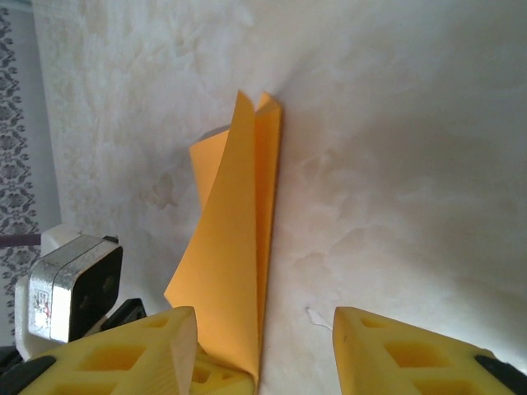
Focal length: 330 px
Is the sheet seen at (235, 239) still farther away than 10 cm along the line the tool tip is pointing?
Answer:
No
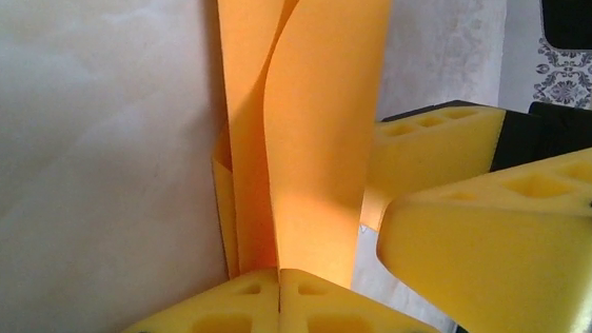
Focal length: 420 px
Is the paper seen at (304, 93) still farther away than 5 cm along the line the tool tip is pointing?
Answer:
No
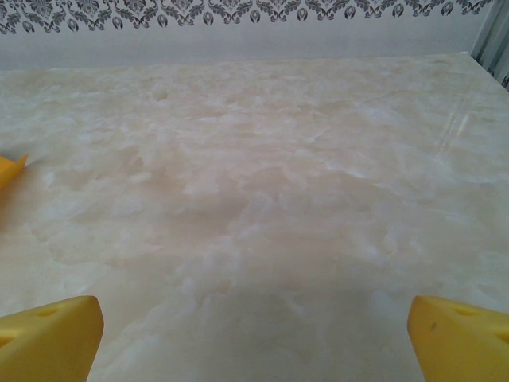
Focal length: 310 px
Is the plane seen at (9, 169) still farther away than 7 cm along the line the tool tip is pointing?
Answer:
Yes
